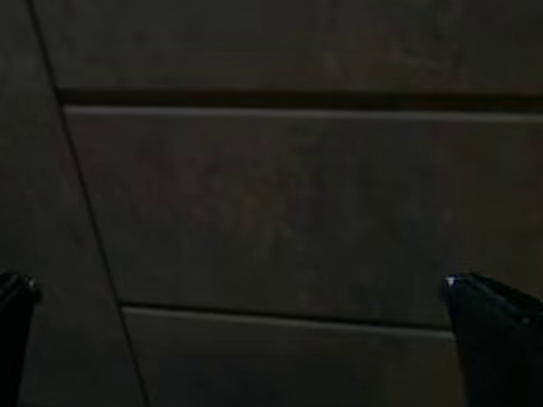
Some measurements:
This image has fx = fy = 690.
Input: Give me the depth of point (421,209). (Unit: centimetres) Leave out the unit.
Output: 51.3
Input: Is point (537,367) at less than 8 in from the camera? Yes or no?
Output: yes
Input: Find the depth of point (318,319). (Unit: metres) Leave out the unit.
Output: 0.615
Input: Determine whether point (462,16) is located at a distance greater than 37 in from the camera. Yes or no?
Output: no
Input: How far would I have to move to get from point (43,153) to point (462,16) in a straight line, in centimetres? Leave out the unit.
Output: 30.5
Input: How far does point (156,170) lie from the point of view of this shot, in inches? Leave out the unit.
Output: 20.1
